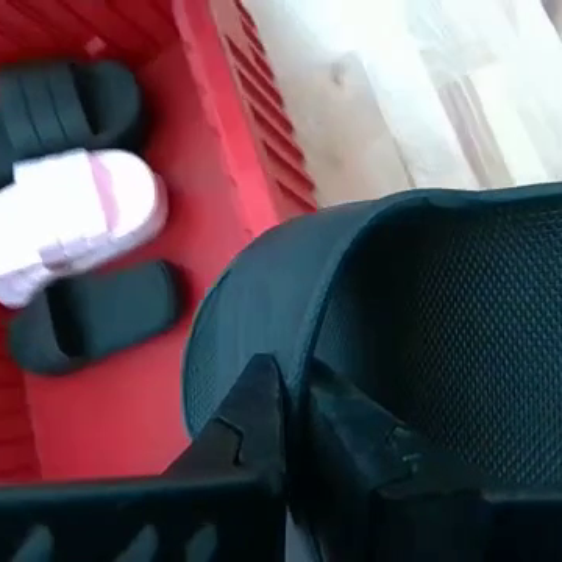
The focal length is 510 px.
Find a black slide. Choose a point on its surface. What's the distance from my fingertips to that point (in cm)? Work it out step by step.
Where the fingertips would meet: pixel (292, 374), depth ≈ 11.0 cm
Black slide: pixel (66, 106), depth ≈ 48.8 cm
Ahead = object depth − fingertip depth = 48.8 − 11.0 = 37.8 cm
Right of the fingertips ≈ -18.5 cm
Down from the fingertips ≈ -19.3 cm
Total distance = √(ahead² + right² + down²) = √(37.8² + (-18.5)² + (-19.3)²) = 46.3 cm
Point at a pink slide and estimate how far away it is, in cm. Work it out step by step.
Location: (80, 209)
Edges: (14, 170), (67, 274)
Apparent size = √((67 − 14)² + (274 − 170)²) = 117 px
True size ≈ 11.4 cm
Distance from the camera = focal length × true size ÷ apparent size = 510 × 11.4 ÷ 117 = 49.7 cm
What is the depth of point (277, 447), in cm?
6.7
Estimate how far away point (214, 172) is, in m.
0.51
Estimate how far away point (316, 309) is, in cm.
9.2
